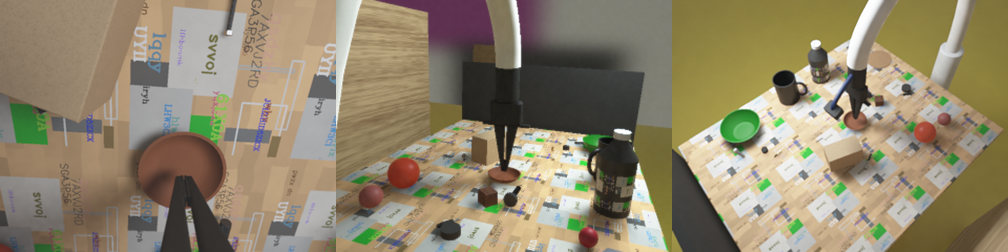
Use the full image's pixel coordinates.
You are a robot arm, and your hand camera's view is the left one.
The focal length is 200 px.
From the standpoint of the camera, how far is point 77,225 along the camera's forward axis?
215mm

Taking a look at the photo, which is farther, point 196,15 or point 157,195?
point 157,195

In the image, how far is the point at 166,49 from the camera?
163mm

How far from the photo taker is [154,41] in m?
0.161

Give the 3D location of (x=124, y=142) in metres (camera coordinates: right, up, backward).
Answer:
(-0.040, -0.016, -0.187)

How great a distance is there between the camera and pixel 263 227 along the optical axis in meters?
0.224

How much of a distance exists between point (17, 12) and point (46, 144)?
0.127 meters

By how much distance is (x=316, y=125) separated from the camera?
0.188 m

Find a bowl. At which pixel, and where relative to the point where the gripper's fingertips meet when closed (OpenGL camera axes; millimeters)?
(181, 161), offset (-1, 13, -17)

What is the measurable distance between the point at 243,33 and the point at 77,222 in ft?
0.805

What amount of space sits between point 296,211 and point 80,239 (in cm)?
24.1

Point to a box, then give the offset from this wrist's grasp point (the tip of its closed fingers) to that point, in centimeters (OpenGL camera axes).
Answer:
(64, 51), offset (-6.3, 8.2, 7.9)

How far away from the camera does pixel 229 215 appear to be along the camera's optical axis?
8.56 inches

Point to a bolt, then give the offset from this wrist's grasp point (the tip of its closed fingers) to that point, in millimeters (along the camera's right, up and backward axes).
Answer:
[231,19], offset (35, 130, 20)

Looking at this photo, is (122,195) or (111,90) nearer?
(111,90)

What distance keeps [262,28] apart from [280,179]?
14.8 centimetres

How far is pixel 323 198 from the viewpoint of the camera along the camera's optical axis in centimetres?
21.4

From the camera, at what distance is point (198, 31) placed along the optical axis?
160mm

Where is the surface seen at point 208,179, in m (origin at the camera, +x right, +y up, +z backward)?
(0.039, -0.053, -0.193)
